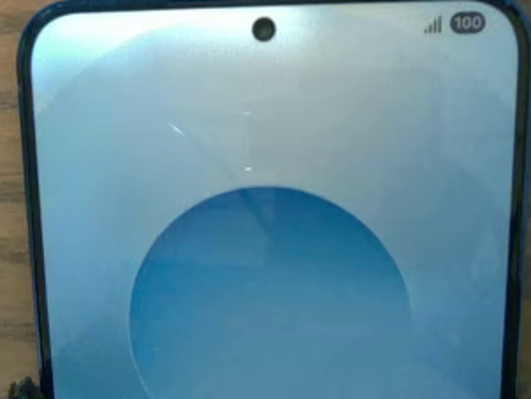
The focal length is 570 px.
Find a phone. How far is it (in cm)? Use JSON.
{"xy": [276, 134], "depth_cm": 8.5}
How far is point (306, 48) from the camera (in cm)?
8.3
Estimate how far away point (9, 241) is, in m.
0.098
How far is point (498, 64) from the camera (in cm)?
8.2
